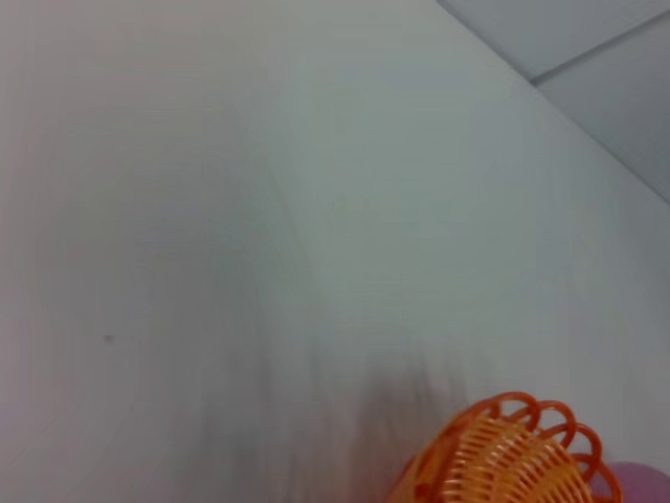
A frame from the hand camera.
How far are the surface at (404, 291) and the surface at (436, 104) from each other? [centimetres] Just the number.

13.4

Tell me how far into the scene the surface at (574, 353) sits, measured from the camera. [centimetres] Just the number.

39.3

Measure the straight-line distance from the surface at (414, 88) to the surface at (136, 460). [centimetres] Just the number.

25.0

What depth does the camera see the surface at (211, 233) at? [centimetres] Just the number.

20.5

